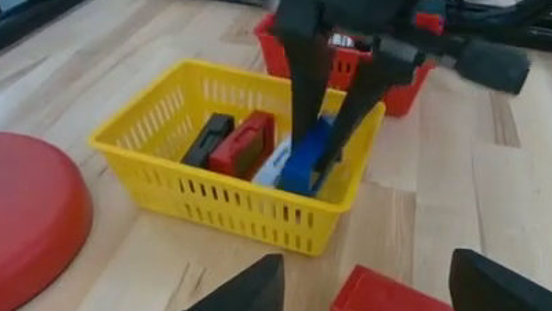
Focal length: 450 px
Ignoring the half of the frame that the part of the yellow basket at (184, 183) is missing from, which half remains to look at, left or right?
Left.
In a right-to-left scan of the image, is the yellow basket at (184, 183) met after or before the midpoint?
After.
